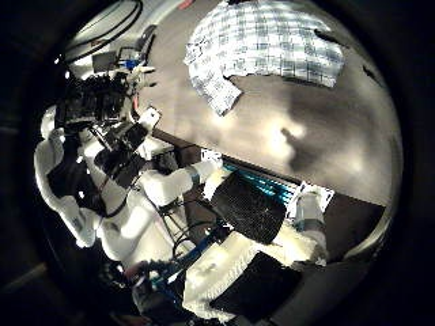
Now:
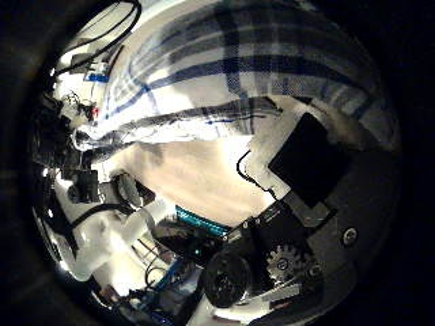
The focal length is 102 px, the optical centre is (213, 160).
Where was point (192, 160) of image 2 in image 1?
[250, 102]
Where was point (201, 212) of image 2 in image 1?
[257, 159]
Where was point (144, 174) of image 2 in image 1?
[195, 130]
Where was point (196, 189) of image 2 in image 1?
[253, 131]
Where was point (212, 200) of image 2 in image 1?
[271, 141]
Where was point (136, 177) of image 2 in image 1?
[185, 136]
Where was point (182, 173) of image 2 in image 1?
[239, 116]
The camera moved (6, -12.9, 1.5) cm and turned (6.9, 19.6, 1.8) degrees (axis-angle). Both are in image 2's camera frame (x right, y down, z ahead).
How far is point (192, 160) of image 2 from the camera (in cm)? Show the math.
Same point in image 1: (250, 102)
Lens distortion: too large to triangulate
Depth ~ 26.6 cm
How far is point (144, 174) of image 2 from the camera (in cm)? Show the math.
Same point in image 1: (195, 130)
Lens distortion: too large to triangulate
Depth ~ 36.3 cm
